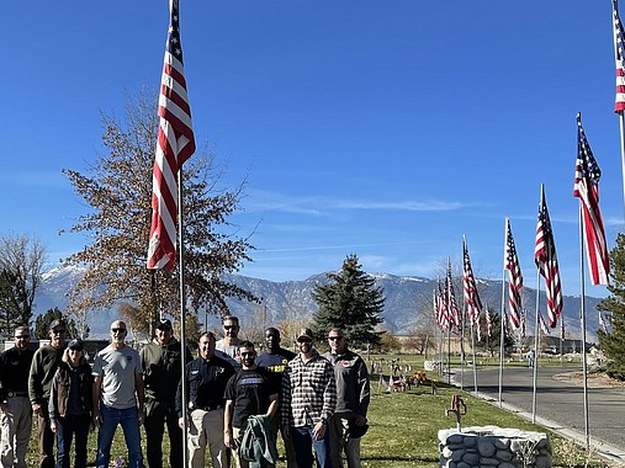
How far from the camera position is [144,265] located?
24.3m

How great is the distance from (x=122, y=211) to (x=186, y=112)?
1653 centimetres

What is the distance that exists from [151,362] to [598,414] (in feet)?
51.1

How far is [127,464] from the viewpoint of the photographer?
10.3 meters

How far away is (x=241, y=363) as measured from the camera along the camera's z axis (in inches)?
329

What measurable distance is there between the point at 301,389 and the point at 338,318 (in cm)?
3594

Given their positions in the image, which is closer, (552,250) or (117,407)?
(117,407)

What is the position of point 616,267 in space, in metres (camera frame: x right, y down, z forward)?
(15.55, 1.75, 37.29)

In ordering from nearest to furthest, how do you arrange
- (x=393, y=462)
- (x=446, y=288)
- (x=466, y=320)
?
(x=393, y=462)
(x=446, y=288)
(x=466, y=320)

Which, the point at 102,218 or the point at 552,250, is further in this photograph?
the point at 102,218

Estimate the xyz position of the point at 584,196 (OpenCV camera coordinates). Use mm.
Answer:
(4454, -610, 11964)

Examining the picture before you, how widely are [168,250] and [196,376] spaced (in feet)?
5.09

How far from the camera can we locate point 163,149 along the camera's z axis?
29.0 feet

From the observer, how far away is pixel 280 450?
11.6 meters

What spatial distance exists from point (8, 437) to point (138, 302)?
1699 centimetres

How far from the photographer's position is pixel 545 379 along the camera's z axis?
42505mm

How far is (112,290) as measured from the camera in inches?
980

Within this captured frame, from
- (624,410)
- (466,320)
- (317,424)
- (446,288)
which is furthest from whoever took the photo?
(466,320)

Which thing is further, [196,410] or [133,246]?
[133,246]

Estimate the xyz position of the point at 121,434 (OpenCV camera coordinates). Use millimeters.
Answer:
(-3694, 3873, 13697)

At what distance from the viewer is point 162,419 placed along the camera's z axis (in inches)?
352

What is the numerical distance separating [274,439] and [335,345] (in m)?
1.60

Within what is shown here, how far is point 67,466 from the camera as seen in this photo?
27.0 feet
